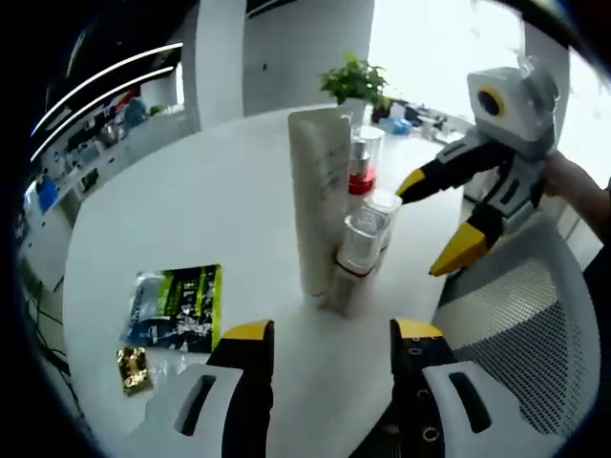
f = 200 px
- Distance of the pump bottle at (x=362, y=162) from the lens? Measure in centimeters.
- approximately 14.6 cm
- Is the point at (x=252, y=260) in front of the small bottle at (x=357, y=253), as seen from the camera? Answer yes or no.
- no
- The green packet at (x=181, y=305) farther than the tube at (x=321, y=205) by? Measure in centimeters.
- approximately 7.3 cm
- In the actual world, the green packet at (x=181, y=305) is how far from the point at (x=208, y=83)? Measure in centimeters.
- approximately 268.9 cm
